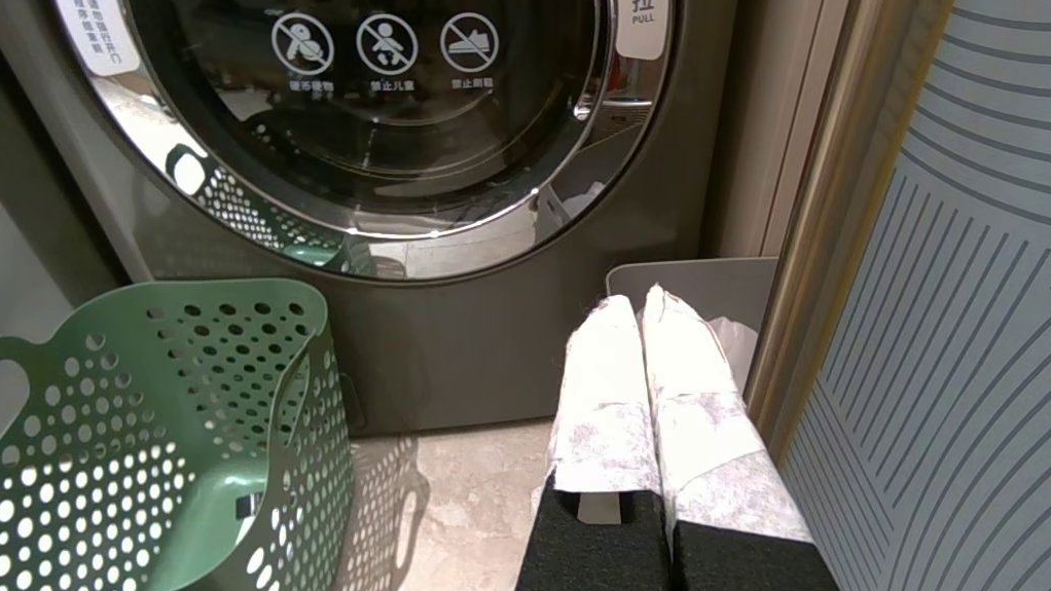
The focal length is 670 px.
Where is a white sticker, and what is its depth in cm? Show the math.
Pixel: (81, 13)
Edges: (65, 28), (121, 9)
Apparent span = √((121 - 65)² + (28 - 9)²) = 59 px
True span ≈ 5.1 cm
Distance from the camera = focal length · true span / apparent span = 670 · 5.1 / 59 = 57.9 cm
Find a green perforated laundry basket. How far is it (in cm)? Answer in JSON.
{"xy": [132, 538], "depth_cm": 76.2}
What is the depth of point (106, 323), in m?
0.72
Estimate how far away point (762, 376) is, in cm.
39.0
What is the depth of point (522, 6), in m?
0.60
